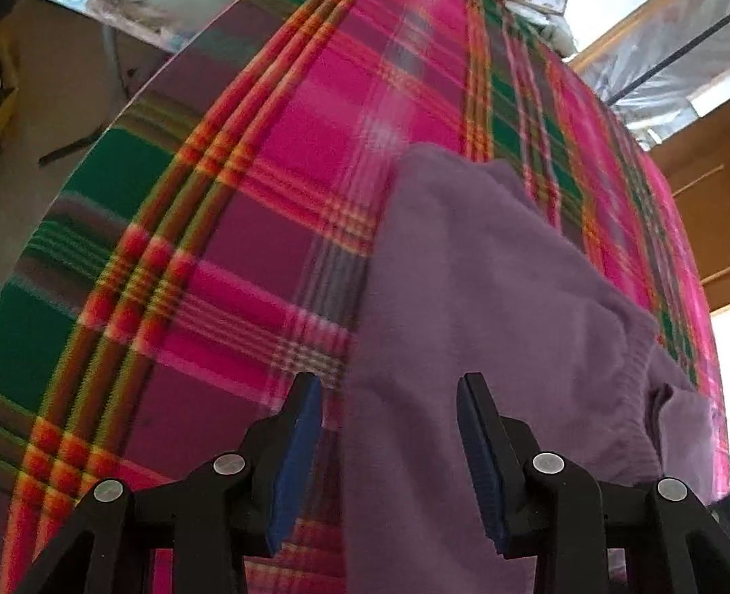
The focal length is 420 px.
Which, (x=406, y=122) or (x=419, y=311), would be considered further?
(x=406, y=122)

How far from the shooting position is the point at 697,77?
1.318 m

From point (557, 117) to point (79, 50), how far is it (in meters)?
1.181

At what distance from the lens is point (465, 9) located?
1.273 feet

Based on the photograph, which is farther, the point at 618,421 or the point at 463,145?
the point at 463,145

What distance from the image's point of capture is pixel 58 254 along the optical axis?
0.113 metres

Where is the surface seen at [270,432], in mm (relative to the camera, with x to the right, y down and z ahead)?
(-22, 32, 92)

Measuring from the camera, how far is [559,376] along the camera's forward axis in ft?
0.627

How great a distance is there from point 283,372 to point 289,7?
0.227 meters

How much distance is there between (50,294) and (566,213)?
1.106 ft

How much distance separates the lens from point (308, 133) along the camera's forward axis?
0.189 meters

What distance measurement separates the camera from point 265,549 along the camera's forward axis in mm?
68

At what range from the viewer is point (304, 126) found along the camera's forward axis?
0.620 feet

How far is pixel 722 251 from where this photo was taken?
118.7 cm

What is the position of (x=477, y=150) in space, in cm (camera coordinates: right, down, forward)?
(7.6, -10.0, 26.6)

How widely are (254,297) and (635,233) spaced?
43.6 cm

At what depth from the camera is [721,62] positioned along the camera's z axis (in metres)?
1.186

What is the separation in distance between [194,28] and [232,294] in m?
0.347

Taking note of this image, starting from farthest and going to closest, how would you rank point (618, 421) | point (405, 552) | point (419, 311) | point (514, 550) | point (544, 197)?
point (544, 197) → point (618, 421) → point (419, 311) → point (405, 552) → point (514, 550)

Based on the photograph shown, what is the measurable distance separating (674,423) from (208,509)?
34.9cm

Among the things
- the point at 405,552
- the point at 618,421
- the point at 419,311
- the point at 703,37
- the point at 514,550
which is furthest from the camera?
the point at 703,37

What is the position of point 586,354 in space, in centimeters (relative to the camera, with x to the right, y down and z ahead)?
(12.2, 3.4, 20.6)

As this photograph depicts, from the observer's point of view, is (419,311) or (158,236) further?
(419,311)
